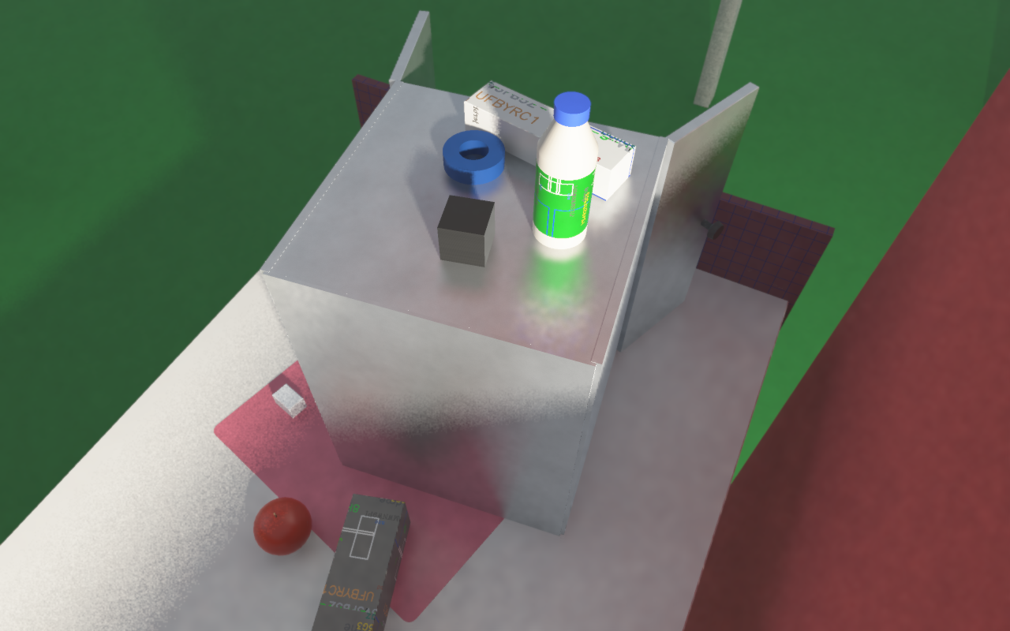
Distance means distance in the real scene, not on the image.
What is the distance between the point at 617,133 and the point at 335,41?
107.62 inches

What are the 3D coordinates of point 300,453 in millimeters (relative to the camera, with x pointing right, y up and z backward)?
(-297, -200, -1002)

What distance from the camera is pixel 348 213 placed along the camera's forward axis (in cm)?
70.2

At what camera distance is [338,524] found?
939 millimetres

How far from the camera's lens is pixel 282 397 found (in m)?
1.03

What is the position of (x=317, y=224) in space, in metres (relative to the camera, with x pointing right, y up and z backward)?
(-0.188, 0.091, -0.692)

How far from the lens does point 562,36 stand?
10.449 ft

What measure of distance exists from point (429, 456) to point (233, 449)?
1.090 feet

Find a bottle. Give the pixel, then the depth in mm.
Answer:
[565, 174], 599 mm

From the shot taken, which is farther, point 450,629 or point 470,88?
point 470,88

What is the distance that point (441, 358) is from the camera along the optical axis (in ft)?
2.19

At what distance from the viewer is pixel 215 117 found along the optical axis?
2806mm

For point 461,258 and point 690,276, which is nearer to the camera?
point 461,258

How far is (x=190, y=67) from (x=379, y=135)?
2.70 m

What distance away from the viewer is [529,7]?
3.33m

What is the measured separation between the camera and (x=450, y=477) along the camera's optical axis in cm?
89.6

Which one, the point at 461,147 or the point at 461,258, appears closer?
the point at 461,258

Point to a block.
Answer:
(289, 401)

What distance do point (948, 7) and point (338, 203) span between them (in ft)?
12.46
